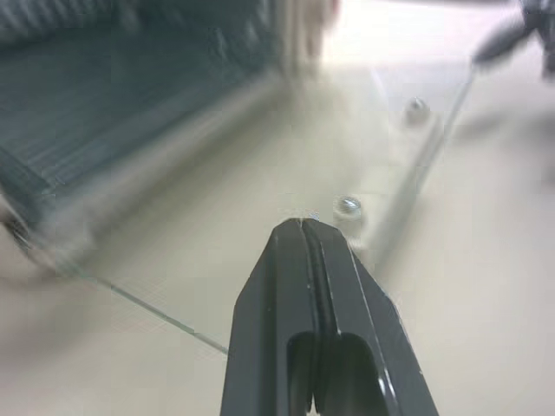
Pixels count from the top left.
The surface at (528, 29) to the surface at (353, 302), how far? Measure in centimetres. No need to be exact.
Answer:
Around 34 cm
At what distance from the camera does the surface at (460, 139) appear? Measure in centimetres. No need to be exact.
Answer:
Around 28 cm
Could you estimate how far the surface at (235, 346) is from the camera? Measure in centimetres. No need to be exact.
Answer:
Around 6 cm
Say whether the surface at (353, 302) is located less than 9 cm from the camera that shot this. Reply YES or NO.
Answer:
YES
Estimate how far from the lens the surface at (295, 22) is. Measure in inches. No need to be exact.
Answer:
Around 12 in
